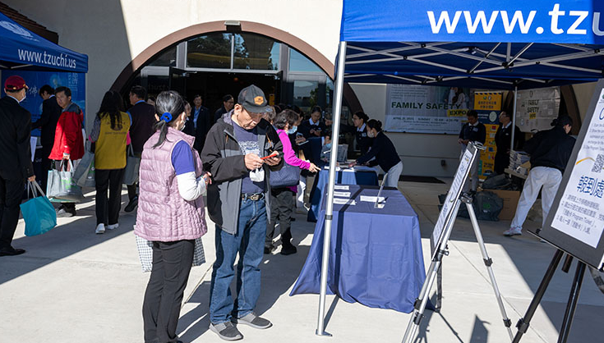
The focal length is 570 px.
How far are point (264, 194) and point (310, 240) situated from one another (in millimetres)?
3090

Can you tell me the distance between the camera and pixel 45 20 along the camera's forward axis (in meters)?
12.1

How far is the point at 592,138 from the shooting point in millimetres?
2973

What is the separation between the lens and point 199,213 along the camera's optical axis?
3457 millimetres

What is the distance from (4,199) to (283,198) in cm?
281

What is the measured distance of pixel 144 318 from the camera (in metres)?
3.48

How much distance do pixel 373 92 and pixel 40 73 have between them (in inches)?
293

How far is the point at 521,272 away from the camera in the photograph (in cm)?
596

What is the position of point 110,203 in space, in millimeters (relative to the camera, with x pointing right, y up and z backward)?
(-2315, -395, -6716)

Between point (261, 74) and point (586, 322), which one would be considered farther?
point (261, 74)

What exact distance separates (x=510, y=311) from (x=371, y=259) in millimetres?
1175

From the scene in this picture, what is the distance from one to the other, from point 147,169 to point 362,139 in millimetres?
5892

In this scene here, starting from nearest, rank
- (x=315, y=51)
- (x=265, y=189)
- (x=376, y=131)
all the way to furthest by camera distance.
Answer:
(x=265, y=189) < (x=376, y=131) < (x=315, y=51)

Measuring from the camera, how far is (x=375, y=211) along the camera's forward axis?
4.84 m

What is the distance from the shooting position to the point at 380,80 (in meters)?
8.52

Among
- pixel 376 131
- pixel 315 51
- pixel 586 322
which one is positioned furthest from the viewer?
pixel 315 51

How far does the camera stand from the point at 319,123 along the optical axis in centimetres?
1011

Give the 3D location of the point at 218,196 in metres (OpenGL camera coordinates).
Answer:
(-0.56, -0.17, -3.75)

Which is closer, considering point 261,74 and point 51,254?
point 51,254

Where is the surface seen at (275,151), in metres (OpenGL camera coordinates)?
(-0.19, 0.14, -4.00)

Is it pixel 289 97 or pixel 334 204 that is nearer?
pixel 334 204

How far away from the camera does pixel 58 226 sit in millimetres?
6827

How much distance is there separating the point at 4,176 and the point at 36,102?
7626 mm
